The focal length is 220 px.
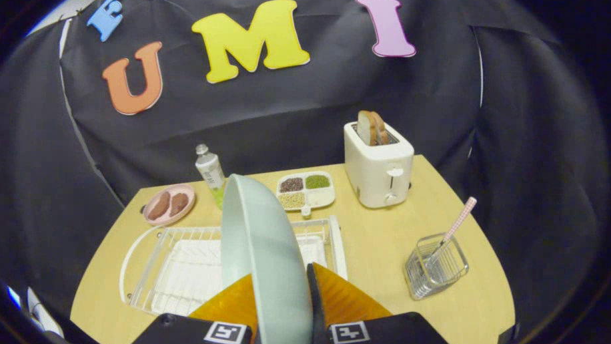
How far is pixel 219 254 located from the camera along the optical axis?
1.363 ft

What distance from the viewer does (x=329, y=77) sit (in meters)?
0.65

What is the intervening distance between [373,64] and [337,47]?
13.9 centimetres

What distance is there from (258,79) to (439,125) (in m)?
0.74

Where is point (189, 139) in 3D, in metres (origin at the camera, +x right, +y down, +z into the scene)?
(-0.434, -0.147, 0.717)

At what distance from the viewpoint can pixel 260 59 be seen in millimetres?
595

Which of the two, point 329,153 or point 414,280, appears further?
point 329,153

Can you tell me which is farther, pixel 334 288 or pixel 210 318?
pixel 334 288

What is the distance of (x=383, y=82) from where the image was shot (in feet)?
2.18

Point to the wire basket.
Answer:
[435,266]

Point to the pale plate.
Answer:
(267, 264)

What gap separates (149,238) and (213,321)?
2.036ft

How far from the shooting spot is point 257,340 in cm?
5.7

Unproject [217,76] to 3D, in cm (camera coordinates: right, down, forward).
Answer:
(-28.8, -37.1, 60.7)

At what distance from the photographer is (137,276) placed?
0.35 meters

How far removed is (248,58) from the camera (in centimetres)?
58.7

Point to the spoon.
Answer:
(455, 224)

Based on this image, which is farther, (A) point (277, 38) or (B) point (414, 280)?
(A) point (277, 38)

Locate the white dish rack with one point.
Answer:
(153, 271)

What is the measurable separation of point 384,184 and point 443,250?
220 millimetres

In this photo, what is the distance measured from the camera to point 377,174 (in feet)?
1.51
